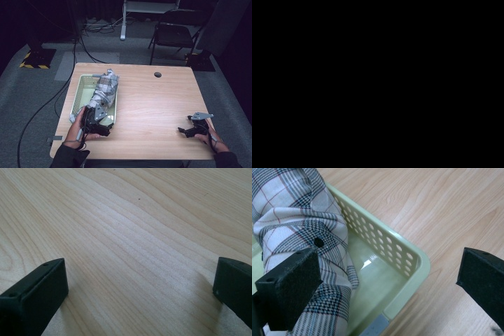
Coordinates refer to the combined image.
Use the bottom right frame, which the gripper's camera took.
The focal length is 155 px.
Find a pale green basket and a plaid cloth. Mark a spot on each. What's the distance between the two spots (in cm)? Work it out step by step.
Pale green basket: at (409, 256), depth ~ 16.2 cm
Plaid cloth: at (296, 221), depth ~ 17.0 cm
Gap across the image ~ 12.9 cm
Depth gap = 17.0 - 16.2 = 0.8 cm
Distance = sqrt(gap across the image**2 + depth gap**2) = sqrt(12.9**2 + 0.8**2) = 12.9 cm
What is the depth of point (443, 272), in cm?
21.8
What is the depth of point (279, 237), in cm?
15.1
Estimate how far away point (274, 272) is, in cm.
6.6
